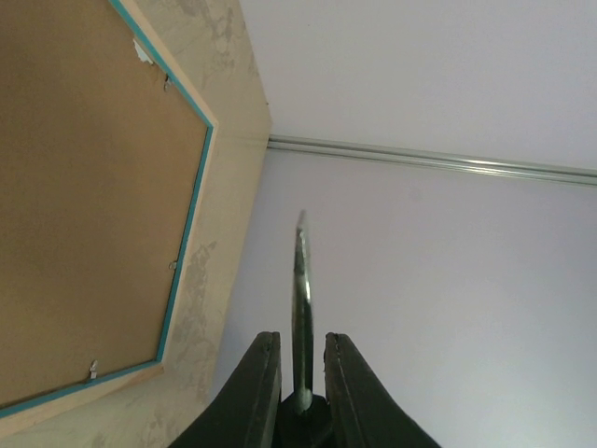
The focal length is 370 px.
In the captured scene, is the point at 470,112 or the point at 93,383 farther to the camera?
the point at 470,112

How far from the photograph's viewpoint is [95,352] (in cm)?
32.9

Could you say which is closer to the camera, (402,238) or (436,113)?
(436,113)

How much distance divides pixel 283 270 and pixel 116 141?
21.05 inches

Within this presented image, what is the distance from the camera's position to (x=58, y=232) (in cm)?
26.6

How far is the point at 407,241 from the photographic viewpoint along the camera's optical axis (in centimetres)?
81.3

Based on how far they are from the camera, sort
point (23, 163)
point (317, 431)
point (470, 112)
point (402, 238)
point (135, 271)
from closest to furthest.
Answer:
point (317, 431) < point (23, 163) < point (135, 271) < point (470, 112) < point (402, 238)

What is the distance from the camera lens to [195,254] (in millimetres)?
534

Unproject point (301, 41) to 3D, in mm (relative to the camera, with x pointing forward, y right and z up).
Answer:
(617, 3, 312)

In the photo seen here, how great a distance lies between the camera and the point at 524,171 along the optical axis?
0.83 metres

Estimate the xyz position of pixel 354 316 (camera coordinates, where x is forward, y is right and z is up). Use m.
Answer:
(0.769, 0.116, -0.193)

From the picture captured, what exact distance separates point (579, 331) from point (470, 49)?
600mm

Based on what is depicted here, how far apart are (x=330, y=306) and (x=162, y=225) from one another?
1.504ft

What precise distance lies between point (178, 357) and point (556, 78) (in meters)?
0.73

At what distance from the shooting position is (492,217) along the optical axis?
2.675ft

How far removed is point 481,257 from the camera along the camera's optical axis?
2.595 ft

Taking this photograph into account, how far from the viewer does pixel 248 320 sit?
77.3 cm

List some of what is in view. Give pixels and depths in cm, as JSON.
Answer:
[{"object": "table", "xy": [219, 48], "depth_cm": 51.6}]
